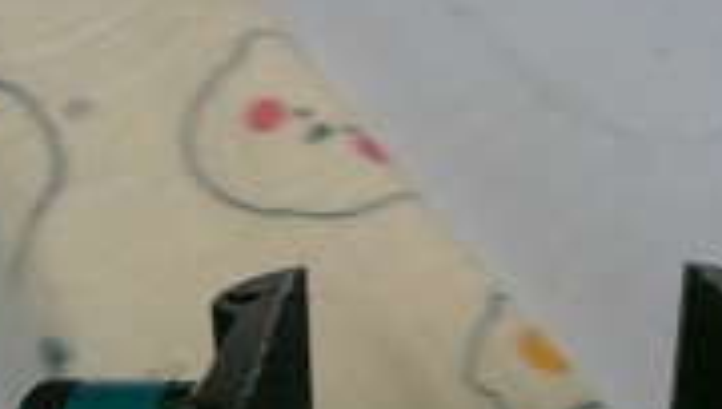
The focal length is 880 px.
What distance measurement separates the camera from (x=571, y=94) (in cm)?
19.0

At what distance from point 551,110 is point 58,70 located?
115 mm

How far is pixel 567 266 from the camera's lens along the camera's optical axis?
0.162 metres

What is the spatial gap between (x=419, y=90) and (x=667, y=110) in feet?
0.176

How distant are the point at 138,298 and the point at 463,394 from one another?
70mm

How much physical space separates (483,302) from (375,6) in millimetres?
120

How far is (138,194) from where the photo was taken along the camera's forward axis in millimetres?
181

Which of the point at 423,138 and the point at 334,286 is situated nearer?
the point at 334,286

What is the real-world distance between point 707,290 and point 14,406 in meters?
0.127

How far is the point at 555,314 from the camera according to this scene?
0.156 m

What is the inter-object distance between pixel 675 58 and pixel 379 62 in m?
0.066

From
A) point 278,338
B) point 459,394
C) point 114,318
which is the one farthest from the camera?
point 114,318

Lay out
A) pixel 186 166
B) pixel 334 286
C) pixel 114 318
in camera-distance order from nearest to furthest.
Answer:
pixel 334 286 < pixel 114 318 < pixel 186 166

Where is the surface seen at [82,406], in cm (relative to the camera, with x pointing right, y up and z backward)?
(-2.2, -1.6, -7.0)

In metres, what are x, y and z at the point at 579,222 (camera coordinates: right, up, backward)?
(0.042, -0.004, -0.168)

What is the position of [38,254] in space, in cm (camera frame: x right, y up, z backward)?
(-6.5, -1.1, -18.0)

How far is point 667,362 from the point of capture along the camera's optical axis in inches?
5.74

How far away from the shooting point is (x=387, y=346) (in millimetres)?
116

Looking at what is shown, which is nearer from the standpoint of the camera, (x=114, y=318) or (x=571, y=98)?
(x=114, y=318)

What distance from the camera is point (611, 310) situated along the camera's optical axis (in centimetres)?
15.4

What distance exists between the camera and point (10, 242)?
185mm

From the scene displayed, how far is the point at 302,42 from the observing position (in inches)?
8.50

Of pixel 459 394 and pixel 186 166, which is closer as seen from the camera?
pixel 459 394
